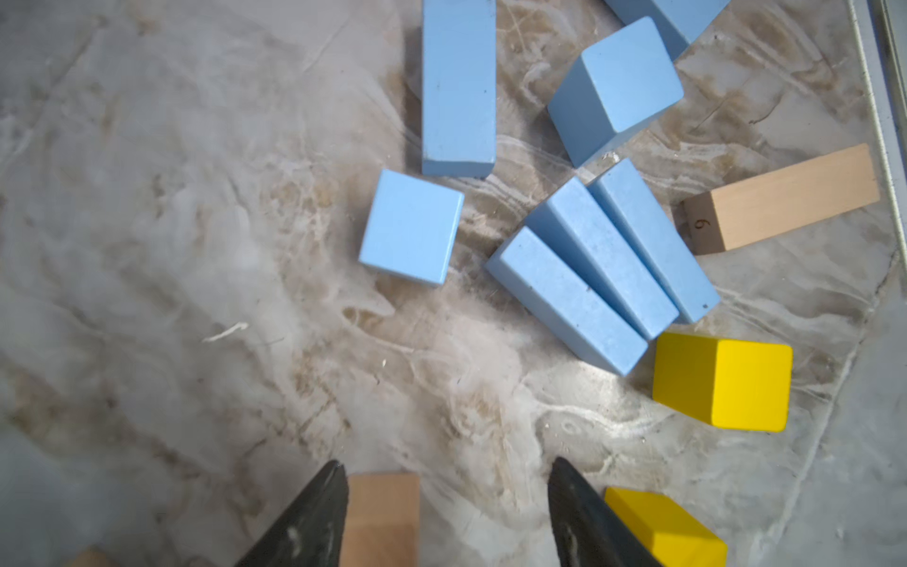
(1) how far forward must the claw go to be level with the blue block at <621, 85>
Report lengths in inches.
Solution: 2.7 in forward.
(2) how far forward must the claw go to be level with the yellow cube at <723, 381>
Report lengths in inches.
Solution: 1.0 in forward.
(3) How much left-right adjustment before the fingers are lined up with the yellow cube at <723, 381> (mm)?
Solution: Something like 98 mm right.
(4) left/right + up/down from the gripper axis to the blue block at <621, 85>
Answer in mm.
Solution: Move 61 mm right and 98 mm up.
